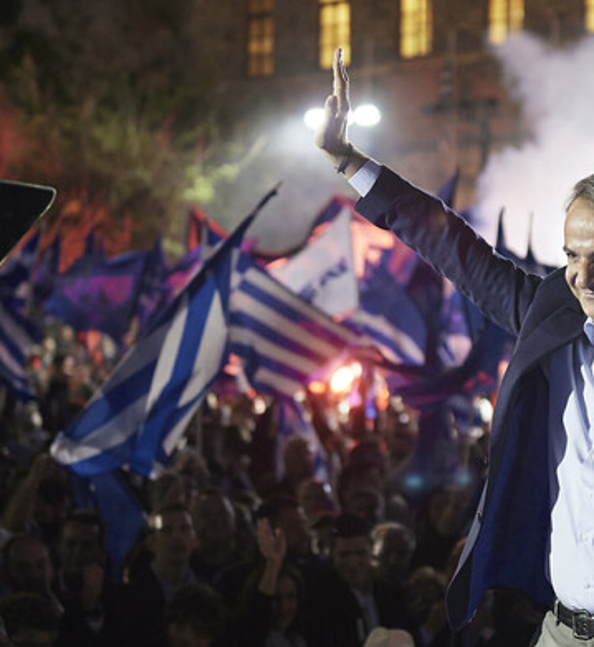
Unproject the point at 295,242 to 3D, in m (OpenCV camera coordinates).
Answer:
(-0.04, -1.92, 36.15)

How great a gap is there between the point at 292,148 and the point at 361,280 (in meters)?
23.2

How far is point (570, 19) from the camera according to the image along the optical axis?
33.7m

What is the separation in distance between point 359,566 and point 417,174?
93.9 ft

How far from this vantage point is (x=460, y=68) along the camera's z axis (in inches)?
1392

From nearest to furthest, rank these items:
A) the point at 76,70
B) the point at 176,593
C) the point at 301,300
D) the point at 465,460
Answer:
the point at 176,593, the point at 301,300, the point at 465,460, the point at 76,70

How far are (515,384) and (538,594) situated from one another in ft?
1.67

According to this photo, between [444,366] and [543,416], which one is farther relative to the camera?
[444,366]

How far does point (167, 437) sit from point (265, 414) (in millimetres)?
4310

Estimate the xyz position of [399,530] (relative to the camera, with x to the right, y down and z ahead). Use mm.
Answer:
(538, 1083, 8038)

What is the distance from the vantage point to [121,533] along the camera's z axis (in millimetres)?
9062

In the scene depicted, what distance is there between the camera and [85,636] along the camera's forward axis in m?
6.87

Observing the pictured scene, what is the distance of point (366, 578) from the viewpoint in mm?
7439

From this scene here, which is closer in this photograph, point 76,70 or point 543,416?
point 543,416

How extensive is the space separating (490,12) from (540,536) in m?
32.9

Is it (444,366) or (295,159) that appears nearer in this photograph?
(444,366)

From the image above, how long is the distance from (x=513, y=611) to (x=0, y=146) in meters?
34.3

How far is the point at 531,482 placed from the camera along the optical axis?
11.9ft

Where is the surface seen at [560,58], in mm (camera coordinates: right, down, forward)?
(5780, -5815, 33366)

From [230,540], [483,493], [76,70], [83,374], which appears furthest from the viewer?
[76,70]

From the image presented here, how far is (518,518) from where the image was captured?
11.9 ft

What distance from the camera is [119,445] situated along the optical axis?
29.2ft

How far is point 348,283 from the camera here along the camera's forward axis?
13.9 m
